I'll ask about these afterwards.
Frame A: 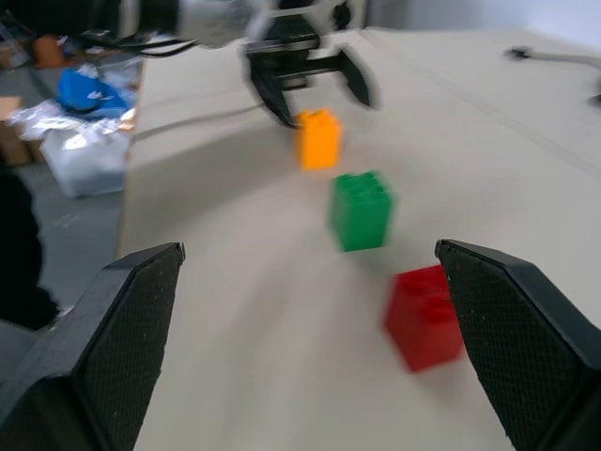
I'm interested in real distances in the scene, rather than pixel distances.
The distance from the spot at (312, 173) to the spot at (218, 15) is 15.9 cm.
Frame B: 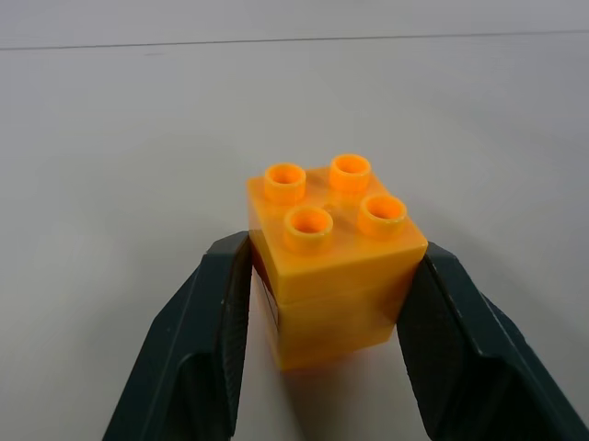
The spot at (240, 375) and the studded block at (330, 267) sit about 3.2 cm from each other.
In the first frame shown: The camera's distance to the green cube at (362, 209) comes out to 22.2 cm.
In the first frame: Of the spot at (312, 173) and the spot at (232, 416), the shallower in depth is the spot at (232, 416).
